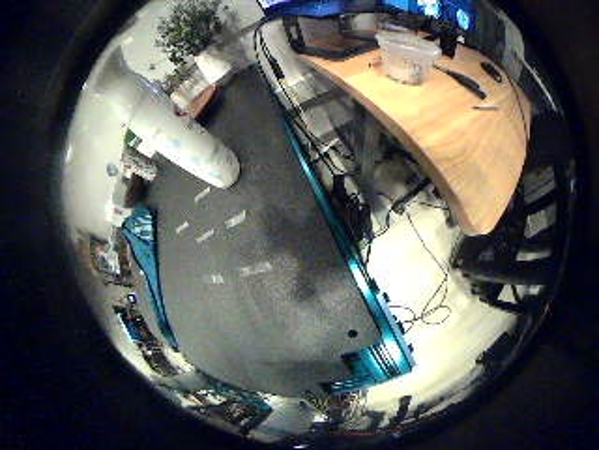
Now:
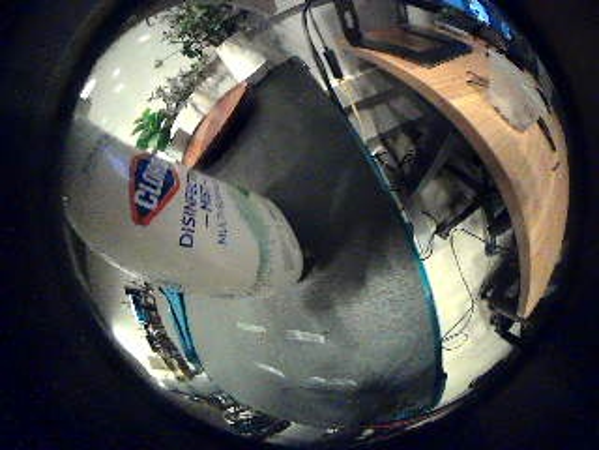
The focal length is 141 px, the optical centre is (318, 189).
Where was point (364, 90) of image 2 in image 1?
[315, 89]
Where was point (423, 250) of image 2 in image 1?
[382, 226]
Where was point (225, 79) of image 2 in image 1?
[199, 82]
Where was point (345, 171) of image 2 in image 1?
[265, 124]
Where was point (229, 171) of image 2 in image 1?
hidden
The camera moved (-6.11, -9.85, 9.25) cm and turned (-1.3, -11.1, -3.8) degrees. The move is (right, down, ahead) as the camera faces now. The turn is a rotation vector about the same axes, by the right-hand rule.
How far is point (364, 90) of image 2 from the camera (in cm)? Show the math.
In image 1: (315, 89)
Lens distortion: too large to triangulate
Depth ≈ 52.1 cm
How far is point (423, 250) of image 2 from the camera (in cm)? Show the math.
In image 1: (382, 226)
Lens distortion: too large to triangulate
Depth ≈ 64.0 cm
